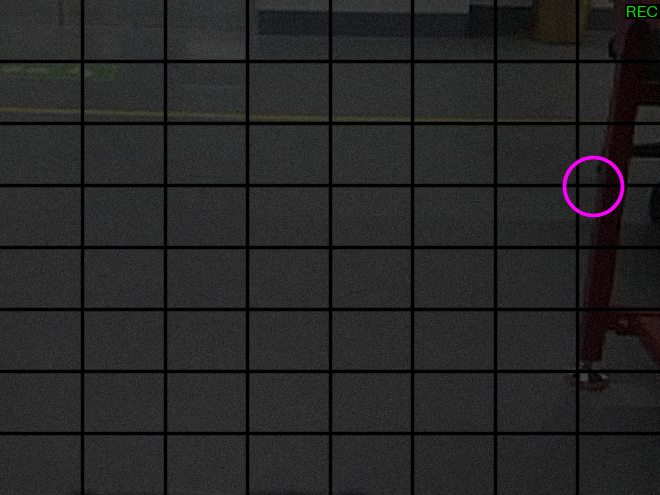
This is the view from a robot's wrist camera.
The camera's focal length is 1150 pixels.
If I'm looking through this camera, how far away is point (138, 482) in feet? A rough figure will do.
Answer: 6 ft
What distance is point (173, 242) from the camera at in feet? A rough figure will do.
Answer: 9 ft
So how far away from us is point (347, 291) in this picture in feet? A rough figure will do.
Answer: 8 ft
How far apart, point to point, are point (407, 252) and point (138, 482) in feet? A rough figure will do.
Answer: 4 ft
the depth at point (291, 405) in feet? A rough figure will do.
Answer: 7 ft
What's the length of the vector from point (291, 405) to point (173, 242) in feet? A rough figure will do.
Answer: 3 ft
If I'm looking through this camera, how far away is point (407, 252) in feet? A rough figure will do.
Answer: 9 ft
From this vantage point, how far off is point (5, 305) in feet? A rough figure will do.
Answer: 8 ft
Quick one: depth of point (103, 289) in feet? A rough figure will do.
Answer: 8 ft
